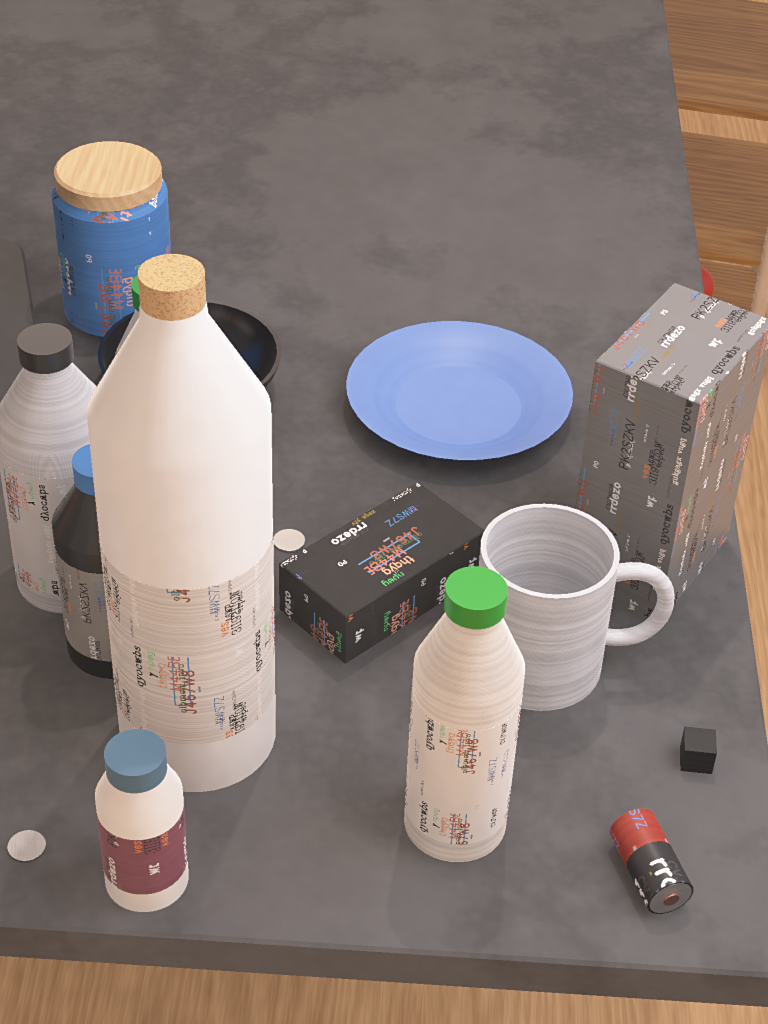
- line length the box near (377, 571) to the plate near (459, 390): 0.235 m
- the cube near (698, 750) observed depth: 0.975 m
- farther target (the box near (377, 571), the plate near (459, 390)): the plate
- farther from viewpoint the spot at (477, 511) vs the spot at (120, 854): the spot at (477, 511)
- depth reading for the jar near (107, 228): 1.204 m
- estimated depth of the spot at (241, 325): 1.252 m
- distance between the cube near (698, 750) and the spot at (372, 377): 0.385 m
